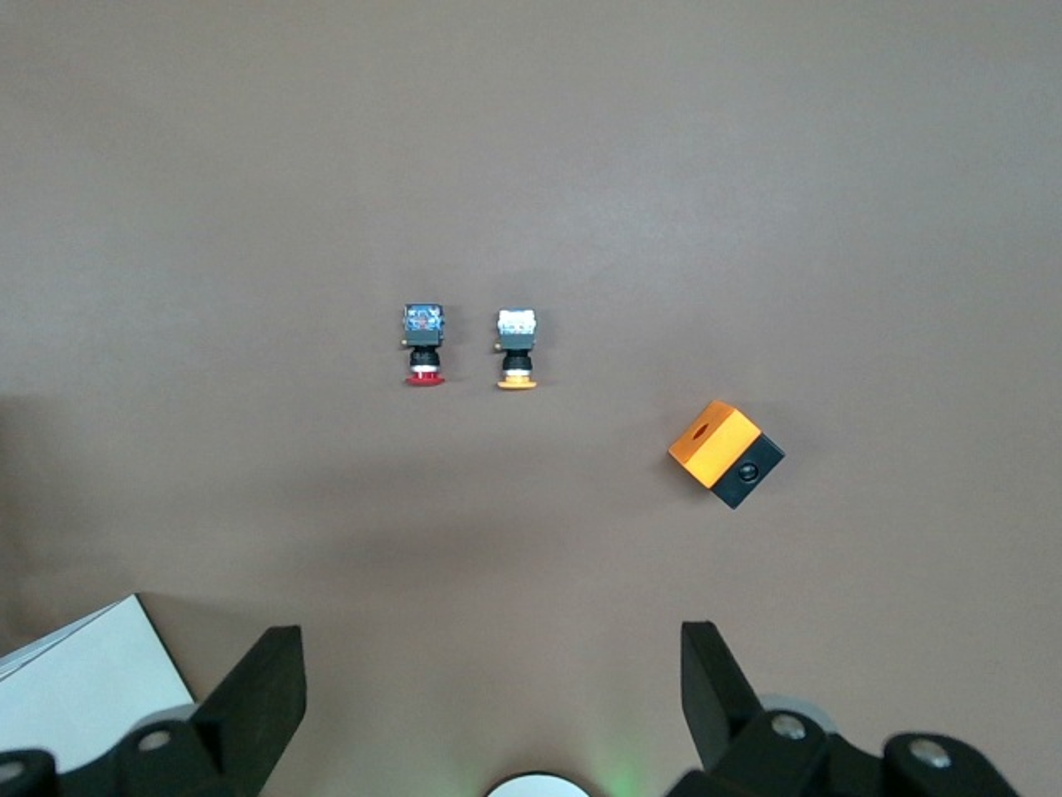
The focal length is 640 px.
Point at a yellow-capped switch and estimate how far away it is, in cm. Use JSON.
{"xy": [724, 449], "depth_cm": 58.9}
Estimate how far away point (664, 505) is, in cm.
67.3
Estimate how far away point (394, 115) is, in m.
0.623
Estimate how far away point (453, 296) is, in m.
0.645
